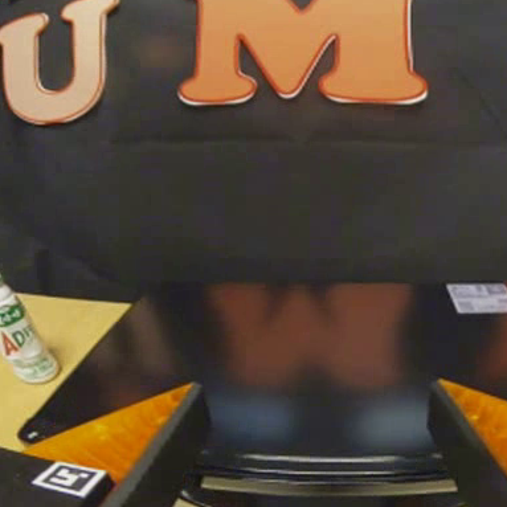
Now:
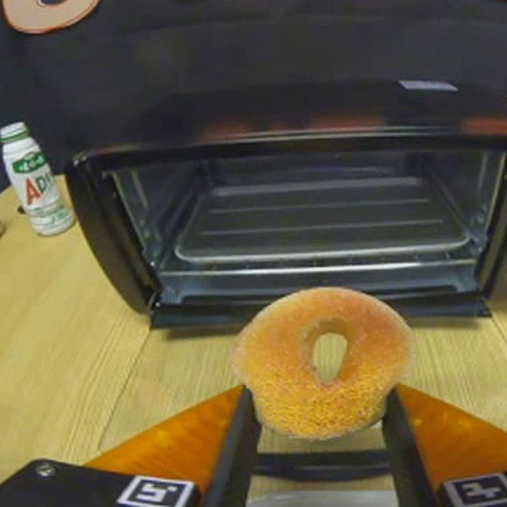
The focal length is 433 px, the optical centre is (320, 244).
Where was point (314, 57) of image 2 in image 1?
[340, 190]
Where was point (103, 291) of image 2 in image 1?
hidden
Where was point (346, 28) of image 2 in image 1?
[378, 157]
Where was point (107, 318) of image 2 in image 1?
out of view
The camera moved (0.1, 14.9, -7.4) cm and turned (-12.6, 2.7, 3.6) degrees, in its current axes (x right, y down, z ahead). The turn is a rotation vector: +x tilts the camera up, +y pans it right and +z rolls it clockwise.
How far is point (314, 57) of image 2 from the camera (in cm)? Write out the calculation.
In image 1: (340, 190)
Lens distortion: too large to triangulate
Depth ~ 76.6 cm
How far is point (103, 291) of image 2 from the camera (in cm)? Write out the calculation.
In image 1: hidden, so can't triangulate
Depth ~ 44.2 cm
